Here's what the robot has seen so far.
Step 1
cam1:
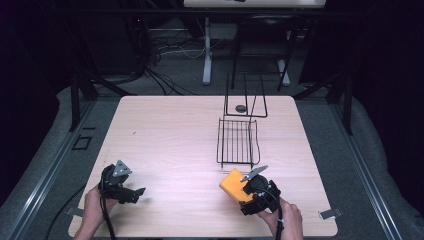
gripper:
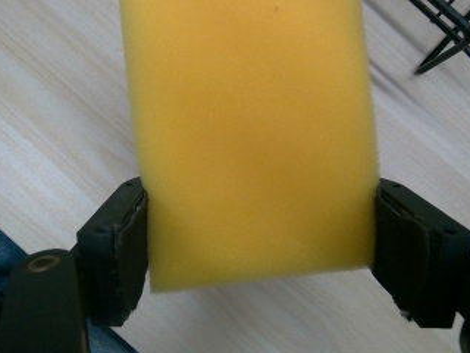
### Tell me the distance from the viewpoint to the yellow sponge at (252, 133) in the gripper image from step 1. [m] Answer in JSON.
{"answer_m": 0.089}

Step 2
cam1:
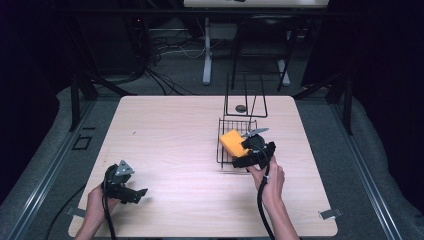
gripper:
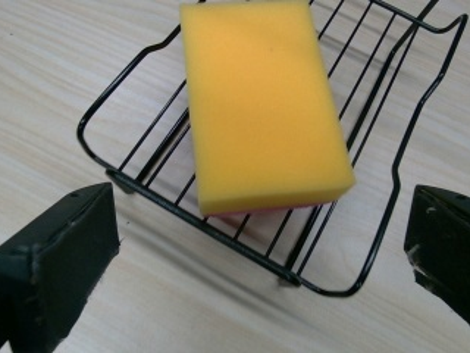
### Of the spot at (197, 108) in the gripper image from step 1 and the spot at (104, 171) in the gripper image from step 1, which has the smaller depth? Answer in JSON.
{"answer": "spot at (197, 108) in the gripper image from step 1"}

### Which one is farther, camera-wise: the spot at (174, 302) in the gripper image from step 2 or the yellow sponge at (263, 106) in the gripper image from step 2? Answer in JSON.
{"answer": "spot at (174, 302) in the gripper image from step 2"}

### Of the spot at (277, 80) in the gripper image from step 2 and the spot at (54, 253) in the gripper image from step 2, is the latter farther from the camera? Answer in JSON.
{"answer": false}

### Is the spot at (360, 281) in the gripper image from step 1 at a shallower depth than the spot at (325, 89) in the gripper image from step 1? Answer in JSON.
{"answer": false}

